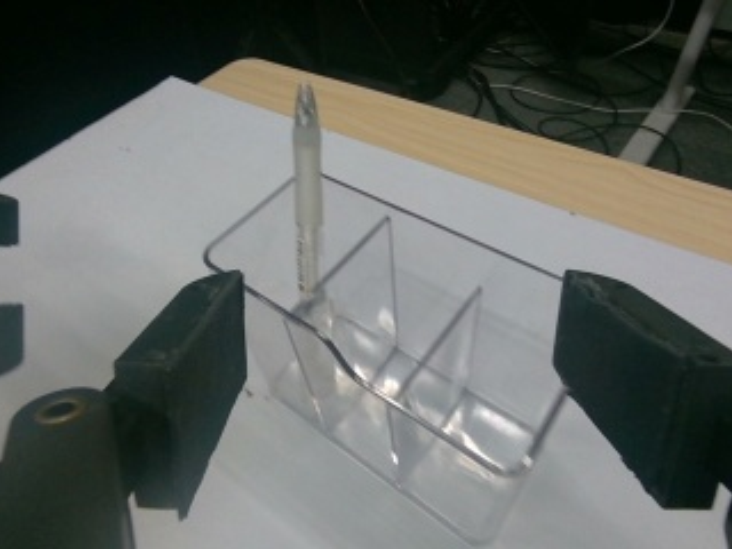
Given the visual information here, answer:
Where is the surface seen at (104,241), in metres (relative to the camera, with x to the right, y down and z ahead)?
(-0.181, -0.023, 0.339)

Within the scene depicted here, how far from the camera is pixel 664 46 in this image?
165.7 centimetres

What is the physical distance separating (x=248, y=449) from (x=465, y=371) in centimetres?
10.9

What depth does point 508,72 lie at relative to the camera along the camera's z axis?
1.629 meters

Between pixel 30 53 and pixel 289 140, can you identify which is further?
pixel 30 53

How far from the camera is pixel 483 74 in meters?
1.605

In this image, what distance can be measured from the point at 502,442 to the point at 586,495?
1.53 inches

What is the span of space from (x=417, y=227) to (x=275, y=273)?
0.204ft

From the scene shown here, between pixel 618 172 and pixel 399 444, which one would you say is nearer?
pixel 399 444

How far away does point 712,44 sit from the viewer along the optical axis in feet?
5.266

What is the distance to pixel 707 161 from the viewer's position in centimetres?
128.7

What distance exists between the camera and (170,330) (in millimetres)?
73

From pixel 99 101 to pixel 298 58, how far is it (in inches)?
21.19

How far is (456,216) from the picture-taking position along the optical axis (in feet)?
1.067

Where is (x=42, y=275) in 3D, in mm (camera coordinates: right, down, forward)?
(-213, 1, 321)

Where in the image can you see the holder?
(410,387)

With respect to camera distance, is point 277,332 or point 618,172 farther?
point 618,172

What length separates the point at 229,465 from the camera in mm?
231
